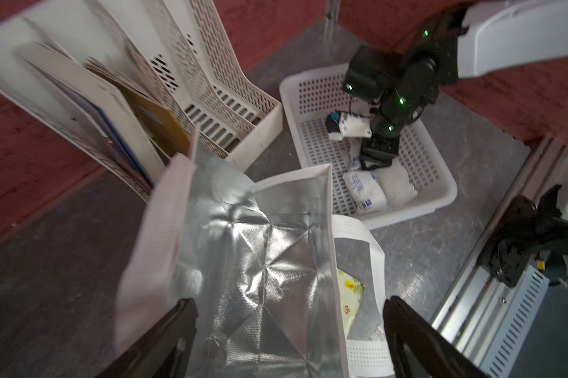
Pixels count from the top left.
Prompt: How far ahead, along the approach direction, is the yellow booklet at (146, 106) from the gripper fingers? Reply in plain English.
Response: Looks like 10.5 in.

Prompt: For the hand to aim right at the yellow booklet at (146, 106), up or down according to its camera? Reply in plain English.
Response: Up from the camera's view.

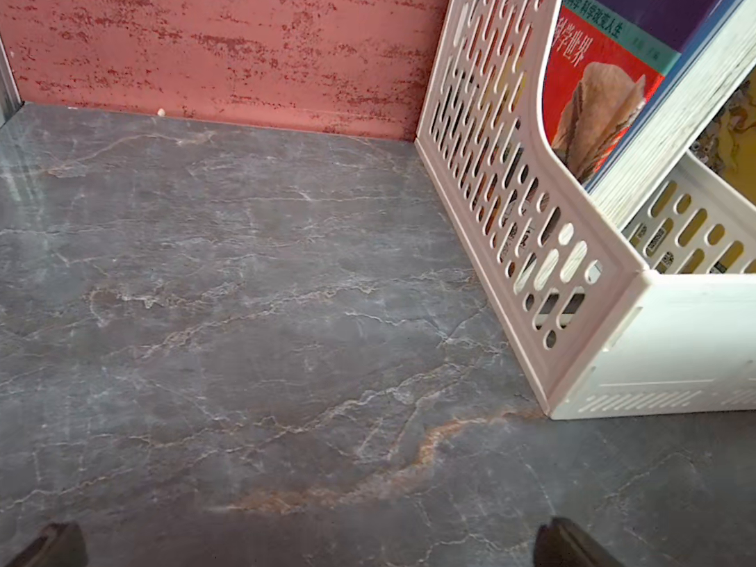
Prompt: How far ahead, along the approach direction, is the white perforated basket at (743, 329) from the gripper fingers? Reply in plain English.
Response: Looks like 4.1 in.

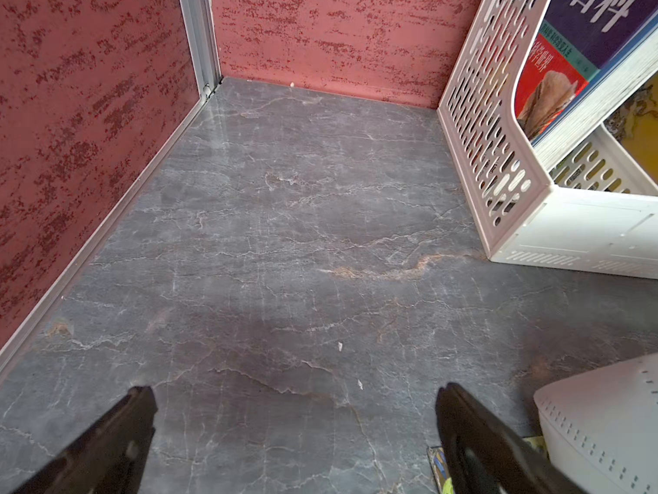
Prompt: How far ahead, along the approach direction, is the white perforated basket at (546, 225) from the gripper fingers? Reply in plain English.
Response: Looks like 6.1 in.

